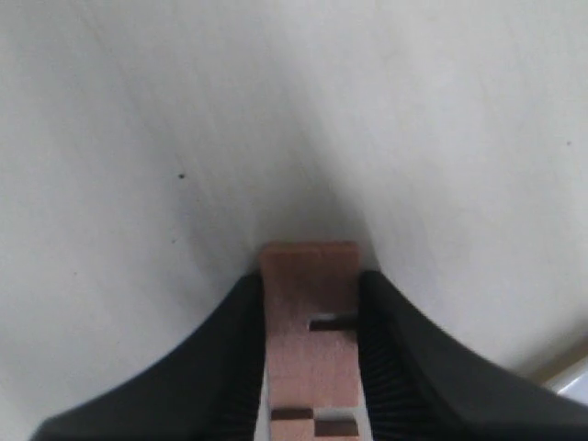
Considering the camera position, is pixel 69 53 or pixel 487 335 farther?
pixel 487 335

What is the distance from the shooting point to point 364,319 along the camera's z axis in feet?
0.345

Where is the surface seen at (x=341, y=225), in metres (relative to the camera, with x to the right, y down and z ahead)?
(0.013, 0.006, 0.117)

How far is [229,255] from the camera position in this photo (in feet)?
0.390

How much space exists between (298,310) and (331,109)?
0.165 feet

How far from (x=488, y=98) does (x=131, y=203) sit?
91 mm

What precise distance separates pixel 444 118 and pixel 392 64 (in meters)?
0.018

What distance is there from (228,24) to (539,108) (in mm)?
76

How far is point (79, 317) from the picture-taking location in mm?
123

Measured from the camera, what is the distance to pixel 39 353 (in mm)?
126

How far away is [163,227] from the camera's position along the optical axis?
4.57 inches

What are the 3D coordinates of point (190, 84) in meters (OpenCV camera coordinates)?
(-0.024, -0.027, 0.106)

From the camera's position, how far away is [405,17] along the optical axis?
103 millimetres

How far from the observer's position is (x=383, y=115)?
10.9 centimetres

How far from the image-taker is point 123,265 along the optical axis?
0.390 ft

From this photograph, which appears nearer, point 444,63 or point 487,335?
point 444,63

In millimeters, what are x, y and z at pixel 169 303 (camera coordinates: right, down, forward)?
(-33, 27, 122)

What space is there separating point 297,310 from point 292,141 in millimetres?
42

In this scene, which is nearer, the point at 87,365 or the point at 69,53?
the point at 69,53

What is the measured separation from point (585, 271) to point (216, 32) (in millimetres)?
113

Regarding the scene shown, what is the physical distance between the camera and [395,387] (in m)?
0.079
